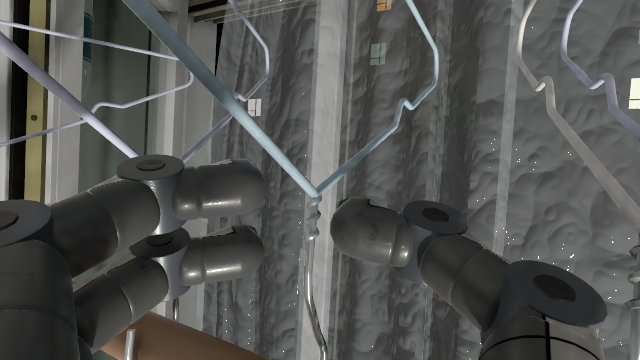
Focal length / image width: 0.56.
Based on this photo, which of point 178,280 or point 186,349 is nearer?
point 178,280

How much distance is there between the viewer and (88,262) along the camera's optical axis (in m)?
0.076

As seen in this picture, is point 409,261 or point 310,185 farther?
point 310,185

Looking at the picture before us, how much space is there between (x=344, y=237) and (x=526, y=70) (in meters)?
0.201

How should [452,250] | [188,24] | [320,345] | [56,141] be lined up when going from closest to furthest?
[452,250], [320,345], [56,141], [188,24]

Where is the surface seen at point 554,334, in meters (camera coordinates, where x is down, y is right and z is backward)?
(0.028, 0.043, -0.067)

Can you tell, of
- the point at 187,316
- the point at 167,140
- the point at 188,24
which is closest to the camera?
the point at 167,140

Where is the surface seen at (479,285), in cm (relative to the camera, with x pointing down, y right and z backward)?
(2.5, 3.7, -8.6)

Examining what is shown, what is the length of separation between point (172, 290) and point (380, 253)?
0.197 ft

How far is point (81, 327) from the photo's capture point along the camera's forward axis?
80 millimetres

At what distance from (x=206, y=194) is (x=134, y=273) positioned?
2.7cm

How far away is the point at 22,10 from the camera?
1.419ft

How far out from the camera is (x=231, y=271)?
10.8 cm

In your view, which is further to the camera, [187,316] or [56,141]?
[187,316]

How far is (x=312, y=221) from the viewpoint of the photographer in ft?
0.456

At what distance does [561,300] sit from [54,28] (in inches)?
21.67

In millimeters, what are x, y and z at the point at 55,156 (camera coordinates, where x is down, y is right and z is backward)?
(-29, -323, -446)

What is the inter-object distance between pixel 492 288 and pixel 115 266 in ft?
0.306

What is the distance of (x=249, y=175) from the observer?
9.9 cm

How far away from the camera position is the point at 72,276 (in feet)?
0.246

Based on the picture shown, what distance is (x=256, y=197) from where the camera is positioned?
0.101m

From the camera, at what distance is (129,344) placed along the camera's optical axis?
16.1 centimetres
